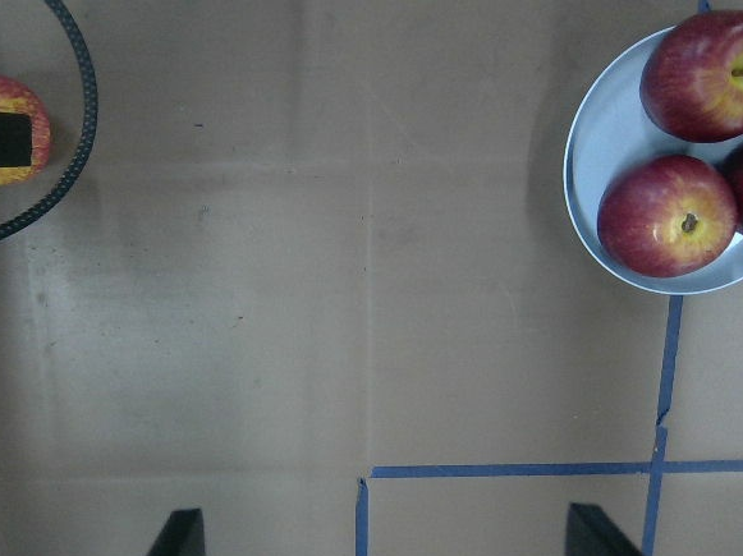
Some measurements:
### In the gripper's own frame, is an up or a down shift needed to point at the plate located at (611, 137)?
up

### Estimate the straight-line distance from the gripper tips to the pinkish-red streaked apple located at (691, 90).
approximately 33.1 centimetres

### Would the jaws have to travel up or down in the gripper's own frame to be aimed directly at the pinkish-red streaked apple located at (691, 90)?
up

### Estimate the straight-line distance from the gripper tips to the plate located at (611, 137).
approximately 35.7 centimetres

